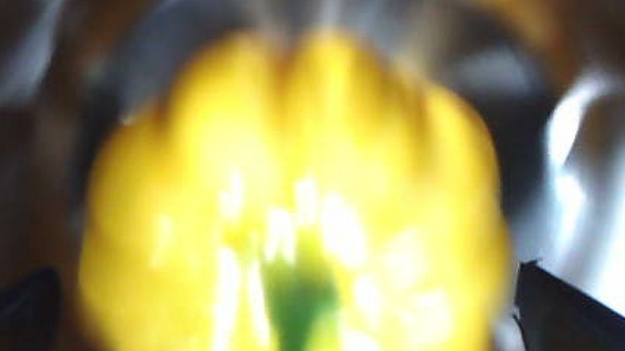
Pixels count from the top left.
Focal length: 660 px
claw tip to the ribbed pumpkin near (291, 323) distance = 0.9 in
